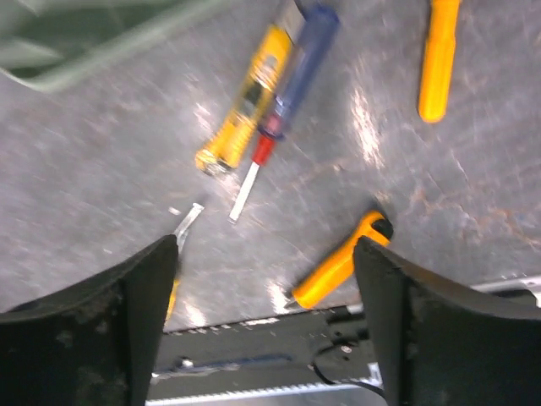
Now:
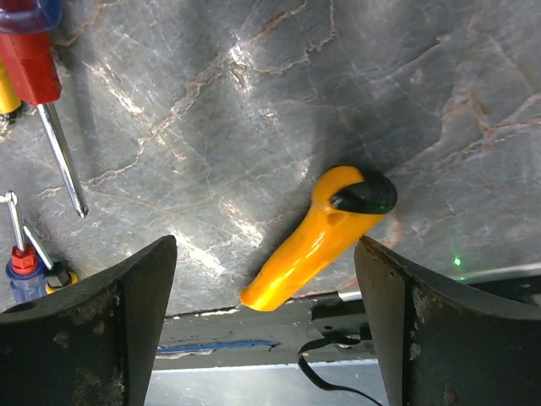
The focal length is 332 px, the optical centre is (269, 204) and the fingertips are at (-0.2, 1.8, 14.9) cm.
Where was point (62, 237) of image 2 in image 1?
[192, 242]
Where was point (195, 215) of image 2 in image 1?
[285, 236]
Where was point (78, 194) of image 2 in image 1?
[239, 211]
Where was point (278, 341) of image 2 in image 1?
[295, 354]
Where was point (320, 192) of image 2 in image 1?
[367, 219]
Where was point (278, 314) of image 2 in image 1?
[303, 323]
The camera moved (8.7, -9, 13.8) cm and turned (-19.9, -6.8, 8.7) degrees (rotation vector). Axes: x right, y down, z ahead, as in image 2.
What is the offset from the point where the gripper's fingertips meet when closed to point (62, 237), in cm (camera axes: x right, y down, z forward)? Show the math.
In image 1: (192, 242)
Lens distortion: small
With the camera's turn undone = (192, 242) rotated by (19.9, 6.8, -8.7) degrees = (230, 134)
Shift in x = 230 − 62 = 168 px
Pixels from centre = 230 − 269 = -39 px
Depth = (focal length × move right − pixels from centre × move ahead) / shift = (332 × 8.7 − (-39) × 13.8) / 168 = (2888.4 − (-538.2)) / 168 = 3426.6 / 168 = 20.4 cm
Right of the camera ≈ -12.9 cm
Down from the camera ≈ 2.0 cm
From the fingertips = (right, down, depth) − fingertips = (-12.9, 2.0, 20.4) − (-0.2, 1.8, 14.9) = (-12.7, 0.2, 5.5) cm
Between the fingers? no
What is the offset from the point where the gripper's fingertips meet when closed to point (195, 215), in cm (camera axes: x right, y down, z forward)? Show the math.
In image 1: (285, 236)
Lens distortion: small
With the camera's turn undone = (285, 236) rotated by (19.9, 6.8, -8.7) degrees = (322, 113)
Shift in x = 322 − 195 = 127 px
Pixels from centre = 322 − 269 = 53 px
Depth = (focal length × move right − pixels from centre × move ahead) / shift = (332 × 8.7 − 53 × 13.8) / 127 = (2888.4 − 731.4) / 127 = 2157 / 127 = 17.0 cm
Right of the camera = (x − centre x) × depth / focal length = (195 − 269) × 17.0 / 332 = -3.8 cm
Down from the camera = (y − centre y) × depth / focal length = (215 − 204) × 17.0 / 332 = 0.6 cm
From the fingertips = (right, down, depth) − fingertips = (-3.8, 0.6, 17.0) − (-0.2, 1.8, 14.9) = (-3.6, -1.2, 2.1) cm
Between the fingers? no
